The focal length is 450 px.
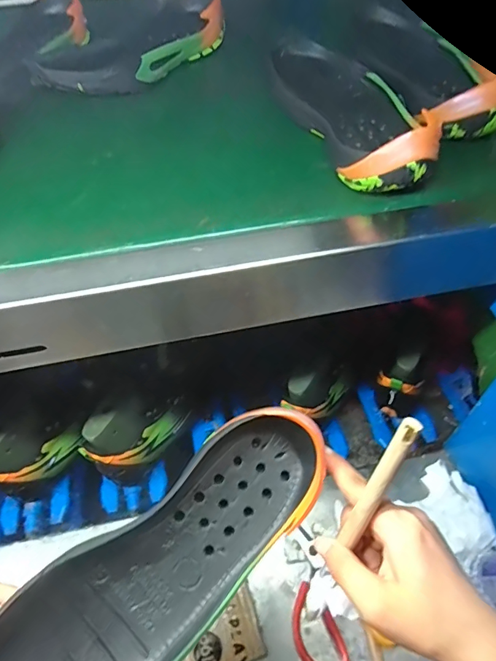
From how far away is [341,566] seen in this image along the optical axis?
0.269 meters

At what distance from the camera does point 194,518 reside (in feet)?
1.024

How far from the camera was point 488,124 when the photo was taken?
41.7cm

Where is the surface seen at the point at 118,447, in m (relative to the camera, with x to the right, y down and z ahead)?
(-0.176, 0.160, 0.613)

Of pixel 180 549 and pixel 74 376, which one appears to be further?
pixel 74 376

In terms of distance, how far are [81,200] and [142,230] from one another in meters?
0.078

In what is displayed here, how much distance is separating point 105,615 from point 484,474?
0.508 meters

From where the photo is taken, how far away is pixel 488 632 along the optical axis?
0.803 ft

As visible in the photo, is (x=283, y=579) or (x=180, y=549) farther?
(x=283, y=579)

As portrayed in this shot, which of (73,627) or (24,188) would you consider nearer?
(73,627)

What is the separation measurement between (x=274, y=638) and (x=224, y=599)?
30.3 cm

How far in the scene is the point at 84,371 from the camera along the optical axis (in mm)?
661

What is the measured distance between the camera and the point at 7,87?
518 mm

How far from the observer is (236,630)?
1.731ft

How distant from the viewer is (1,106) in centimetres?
50.6

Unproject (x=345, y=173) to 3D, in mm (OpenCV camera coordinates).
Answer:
(85, -137, 392)

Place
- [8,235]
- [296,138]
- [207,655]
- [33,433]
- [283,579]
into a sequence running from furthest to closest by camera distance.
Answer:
[33,433], [283,579], [207,655], [296,138], [8,235]

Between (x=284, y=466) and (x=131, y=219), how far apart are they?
9.63 inches

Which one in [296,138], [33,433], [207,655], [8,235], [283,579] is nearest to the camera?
[8,235]

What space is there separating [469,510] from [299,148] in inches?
19.09

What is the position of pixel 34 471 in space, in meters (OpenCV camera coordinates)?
(-0.299, 0.198, 0.629)

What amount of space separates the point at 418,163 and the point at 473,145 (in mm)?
144

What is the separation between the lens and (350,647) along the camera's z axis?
20.83 inches
